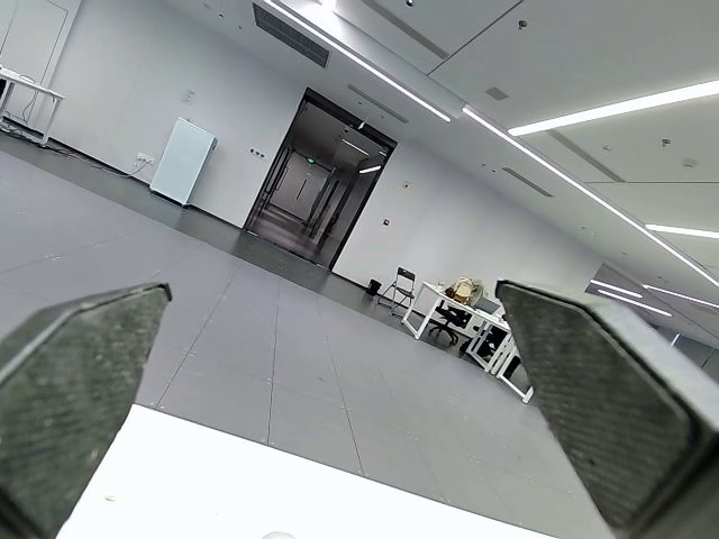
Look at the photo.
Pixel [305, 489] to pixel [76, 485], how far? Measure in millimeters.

Pixel [305, 489] and pixel [76, 485] sit about 395 mm from each other.

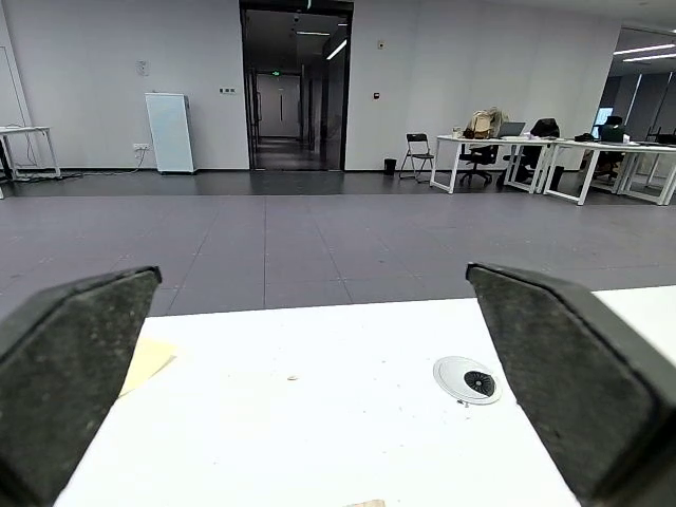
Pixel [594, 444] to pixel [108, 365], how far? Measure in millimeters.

Pixel [594, 444] and pixel [108, 365] sit about 99 mm from each other.

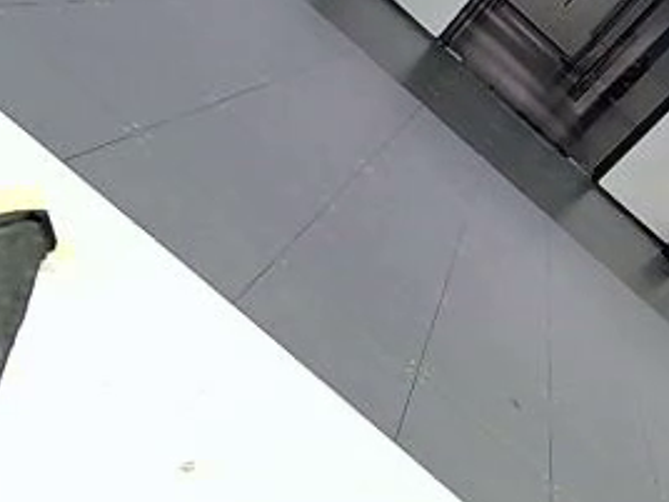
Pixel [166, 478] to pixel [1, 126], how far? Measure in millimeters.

Pixel [166, 478] and pixel [1, 126] sit about 231 mm from each other.

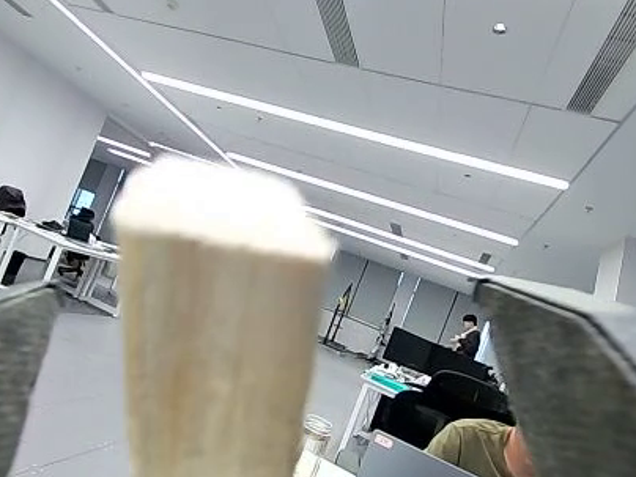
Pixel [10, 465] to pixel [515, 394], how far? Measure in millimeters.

Pixel [10, 465] and pixel [515, 394] sit about 96 mm from each other.

